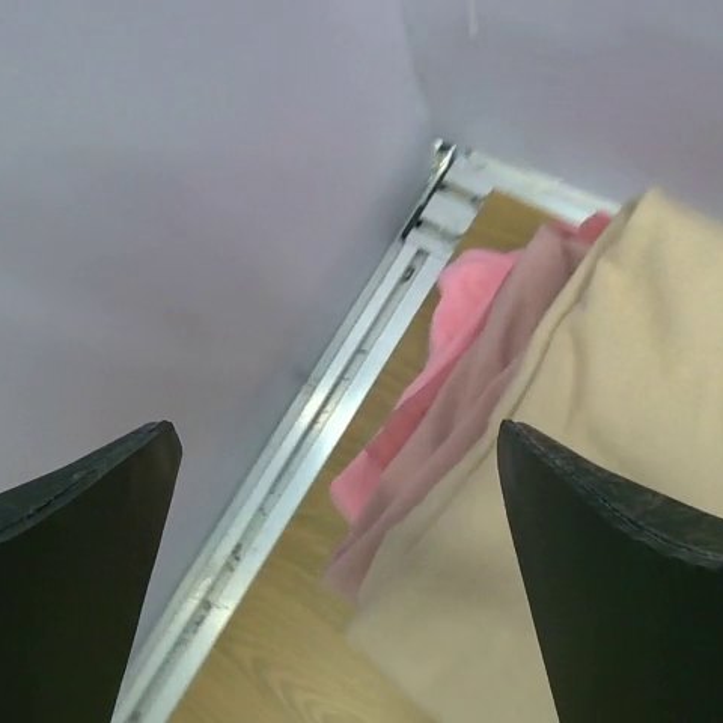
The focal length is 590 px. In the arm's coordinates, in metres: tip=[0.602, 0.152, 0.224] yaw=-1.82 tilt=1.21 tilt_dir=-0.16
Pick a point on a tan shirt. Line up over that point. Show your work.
Tan shirt: pixel (687, 378)
Spot straight below the gripper: (404, 481)
Error right in the picture ≈ 0.115 m
Error up in the picture ≈ 0.036 m
Picture right, in the arm's axes = (cos(yaw), sin(yaw)) = (cos(-1.82), sin(-1.82)) = (-0.247, -0.969)
Picture up, in the arm's axes = (-sin(yaw), cos(yaw)) = (0.969, -0.247)
Move = error right × picture right + error up × picture up = 0.115 × (-0.247, -0.969) + 0.036 × (0.969, -0.247) = (0.006, -0.120) m
Target = tip + move = (0.602, 0.152) + (0.006, -0.120) = (0.608, 0.032) m
Length of the move = √(0.006² + (-0.120)²) = 0.120 m
Already lined up (within 0.02 m)? 0.120 ≥ 0.02, so no
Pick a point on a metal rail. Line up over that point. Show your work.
Metal rail: pixel (312, 437)
Spot straight below the gripper: (404, 481)
Error right in the picture ≈ -0.074 m
Error up in the picture ≈ 0.040 m
Picture right, in the arm's axes = (cos(yaw), sin(yaw)) = (cos(-1.82), sin(-1.82)) = (-0.247, -0.969)
Picture up, in the arm's axes = (-sin(yaw), cos(yaw)) = (0.969, -0.247)
Move = error right × picture right + error up × picture up = -0.074 × (-0.247, -0.969) + 0.040 × (0.969, -0.247) = (0.057, 0.062) m
Target = tip + move = (0.602, 0.152) + (0.057, 0.062) = (0.659, 0.214) m
Length of the move = √(0.057² + 0.062²) = 0.084 m
Already lined up (within 0.02 m)? 0.084 ≥ 0.02, so no
